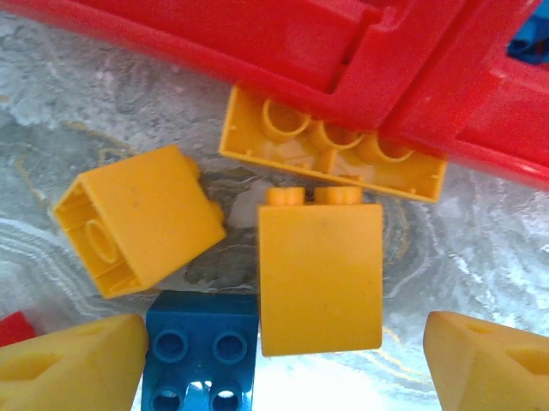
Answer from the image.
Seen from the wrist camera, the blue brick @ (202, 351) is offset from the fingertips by 0.023 metres to the left.
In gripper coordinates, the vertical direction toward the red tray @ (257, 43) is up.
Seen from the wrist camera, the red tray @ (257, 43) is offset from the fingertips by 0.006 metres to the left.
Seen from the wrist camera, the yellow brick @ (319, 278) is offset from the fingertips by 0.009 metres to the right.
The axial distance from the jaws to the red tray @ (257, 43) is 0.011 metres.
